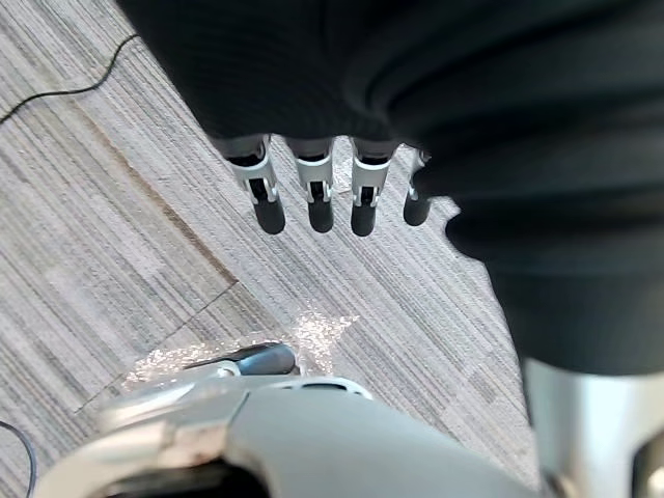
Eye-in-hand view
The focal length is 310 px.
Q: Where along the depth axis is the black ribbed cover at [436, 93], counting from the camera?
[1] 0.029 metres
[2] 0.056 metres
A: [2] 0.056 metres
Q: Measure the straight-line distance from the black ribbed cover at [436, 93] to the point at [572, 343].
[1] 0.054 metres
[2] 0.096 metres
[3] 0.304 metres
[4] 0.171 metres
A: [1] 0.054 metres
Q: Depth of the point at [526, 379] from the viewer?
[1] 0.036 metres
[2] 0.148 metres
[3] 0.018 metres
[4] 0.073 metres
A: [4] 0.073 metres
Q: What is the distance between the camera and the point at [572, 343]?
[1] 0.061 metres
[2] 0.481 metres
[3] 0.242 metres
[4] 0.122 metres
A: [1] 0.061 metres
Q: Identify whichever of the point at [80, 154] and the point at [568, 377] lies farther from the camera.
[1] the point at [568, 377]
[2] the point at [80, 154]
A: [2] the point at [80, 154]
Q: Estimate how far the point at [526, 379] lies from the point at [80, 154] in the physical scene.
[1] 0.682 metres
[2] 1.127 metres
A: [1] 0.682 metres
